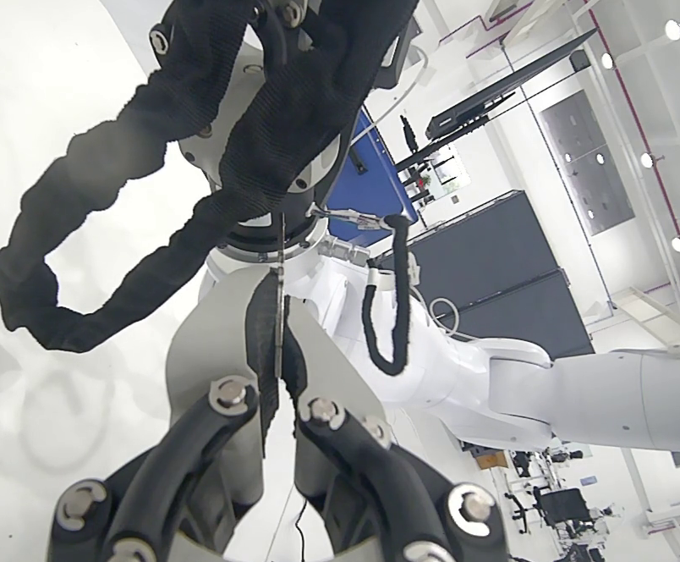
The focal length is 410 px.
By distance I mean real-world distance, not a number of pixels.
Distance between the point at <607, 192> and the point at <547, 266> please
=> 3.17 metres
Next, the distance between the point at <614, 93> and the point at <167, 305>.
=> 7.06 metres
Estimate depth: the point at <571, 146>.
=> 6.01 metres
Need depth of the point at <614, 93> from the camera.
=> 5.80 metres
